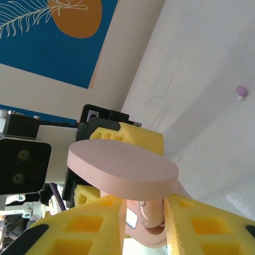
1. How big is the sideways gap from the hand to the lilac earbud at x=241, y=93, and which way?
Right: 0.178 m.
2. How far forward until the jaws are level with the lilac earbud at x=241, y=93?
0.304 m.
